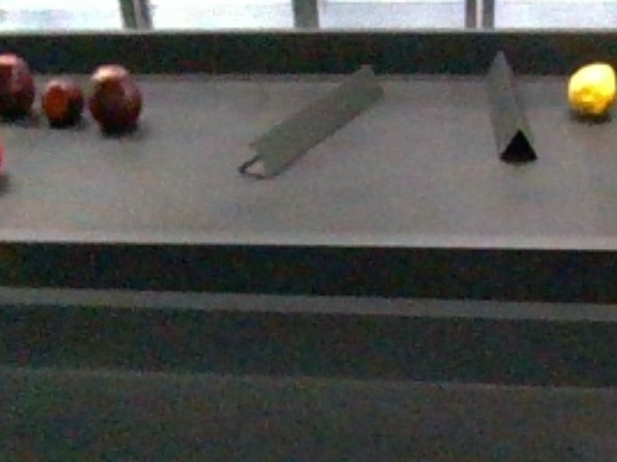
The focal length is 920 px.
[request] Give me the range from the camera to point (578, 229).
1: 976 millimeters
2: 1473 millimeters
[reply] 1
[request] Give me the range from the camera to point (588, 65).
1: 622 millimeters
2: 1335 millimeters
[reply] 2
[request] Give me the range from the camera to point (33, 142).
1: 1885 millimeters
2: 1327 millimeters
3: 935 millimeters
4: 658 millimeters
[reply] 2
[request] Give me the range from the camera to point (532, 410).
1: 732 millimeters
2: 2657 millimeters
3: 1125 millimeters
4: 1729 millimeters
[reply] 1
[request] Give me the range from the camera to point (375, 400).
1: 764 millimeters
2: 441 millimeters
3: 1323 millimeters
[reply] 1
